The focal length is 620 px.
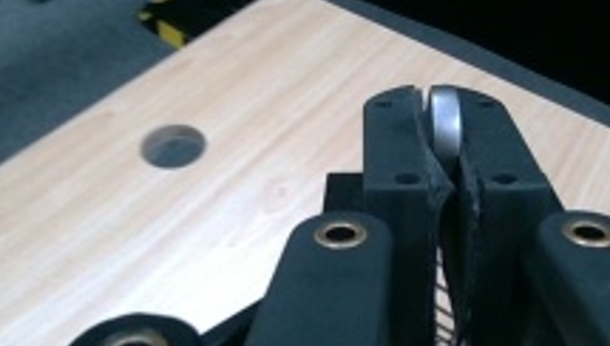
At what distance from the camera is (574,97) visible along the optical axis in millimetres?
1295

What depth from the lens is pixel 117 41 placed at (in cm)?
168.3

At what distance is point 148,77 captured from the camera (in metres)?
0.565

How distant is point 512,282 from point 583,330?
0.076 ft

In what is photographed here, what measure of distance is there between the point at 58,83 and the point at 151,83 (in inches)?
43.86

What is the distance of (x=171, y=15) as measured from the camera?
5.597 feet

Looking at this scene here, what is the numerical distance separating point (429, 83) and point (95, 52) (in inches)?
50.62

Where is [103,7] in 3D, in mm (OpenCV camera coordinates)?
(-548, -461, 1787)

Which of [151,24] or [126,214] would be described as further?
[151,24]

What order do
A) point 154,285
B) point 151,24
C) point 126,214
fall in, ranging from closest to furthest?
1. point 154,285
2. point 126,214
3. point 151,24

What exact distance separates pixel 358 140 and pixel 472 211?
43.1 centimetres

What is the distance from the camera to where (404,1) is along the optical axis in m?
1.448

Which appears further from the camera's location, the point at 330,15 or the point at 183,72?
the point at 330,15

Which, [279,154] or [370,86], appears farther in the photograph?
[370,86]

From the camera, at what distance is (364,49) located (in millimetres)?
597

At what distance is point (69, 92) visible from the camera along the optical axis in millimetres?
1547

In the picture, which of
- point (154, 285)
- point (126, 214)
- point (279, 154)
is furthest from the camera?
point (279, 154)

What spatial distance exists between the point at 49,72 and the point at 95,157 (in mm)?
1208

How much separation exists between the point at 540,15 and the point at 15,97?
1.205 meters

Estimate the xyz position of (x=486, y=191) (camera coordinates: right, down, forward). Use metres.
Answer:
(0.025, 0.003, 0.081)

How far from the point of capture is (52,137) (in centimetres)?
51.4

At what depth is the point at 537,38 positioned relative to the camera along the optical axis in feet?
4.063

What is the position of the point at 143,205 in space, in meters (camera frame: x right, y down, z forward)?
(-0.114, 0.023, 0.467)
